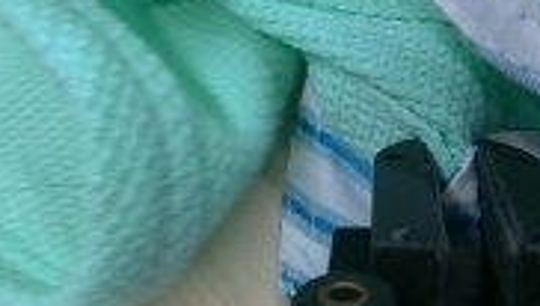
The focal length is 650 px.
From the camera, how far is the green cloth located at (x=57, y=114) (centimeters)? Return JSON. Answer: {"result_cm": 12.4}
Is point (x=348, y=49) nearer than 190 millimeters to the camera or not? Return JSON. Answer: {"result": true}
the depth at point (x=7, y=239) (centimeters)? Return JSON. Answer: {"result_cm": 12.6}
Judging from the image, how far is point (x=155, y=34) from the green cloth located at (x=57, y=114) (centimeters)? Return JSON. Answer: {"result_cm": 3.1}
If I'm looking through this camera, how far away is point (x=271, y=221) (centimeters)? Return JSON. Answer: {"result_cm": 10.1}
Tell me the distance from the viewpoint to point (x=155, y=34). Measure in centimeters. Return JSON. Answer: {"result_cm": 10.3}
